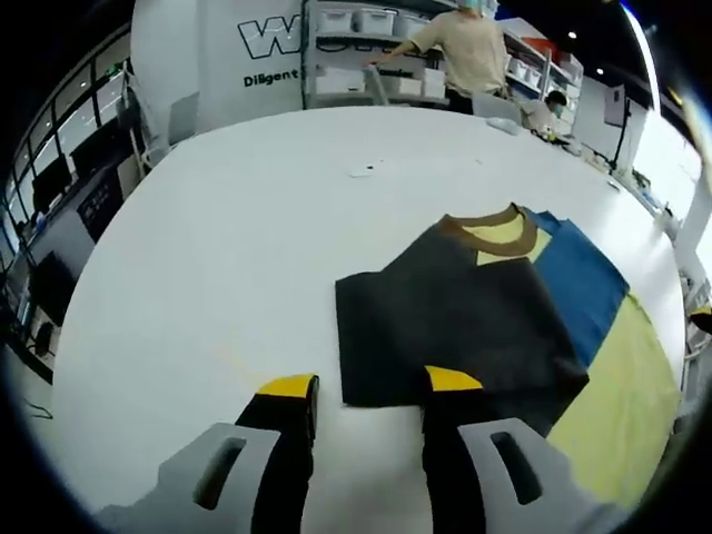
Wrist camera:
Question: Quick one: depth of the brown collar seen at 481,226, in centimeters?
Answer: 21.9

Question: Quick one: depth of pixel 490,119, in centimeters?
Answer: 72.9

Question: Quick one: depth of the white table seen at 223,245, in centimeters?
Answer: 19.7

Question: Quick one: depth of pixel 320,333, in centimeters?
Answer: 14.3

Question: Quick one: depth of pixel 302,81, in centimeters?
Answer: 172.9

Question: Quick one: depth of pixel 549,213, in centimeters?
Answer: 24.5

